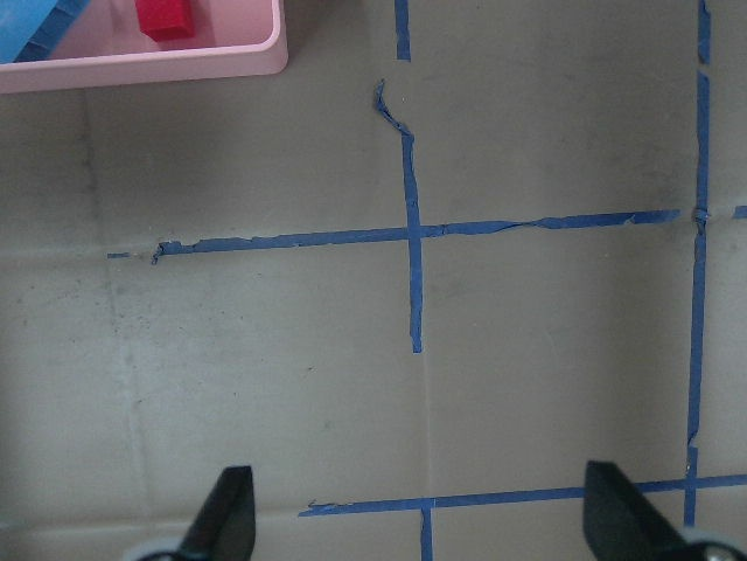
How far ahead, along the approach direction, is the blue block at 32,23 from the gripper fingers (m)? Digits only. 0.244
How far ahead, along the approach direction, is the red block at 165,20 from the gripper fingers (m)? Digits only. 0.251
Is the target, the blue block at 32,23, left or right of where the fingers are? left
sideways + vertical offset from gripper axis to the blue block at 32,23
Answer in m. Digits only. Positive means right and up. -0.256, 0.213
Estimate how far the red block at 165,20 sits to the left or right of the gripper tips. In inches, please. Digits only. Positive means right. -6.4
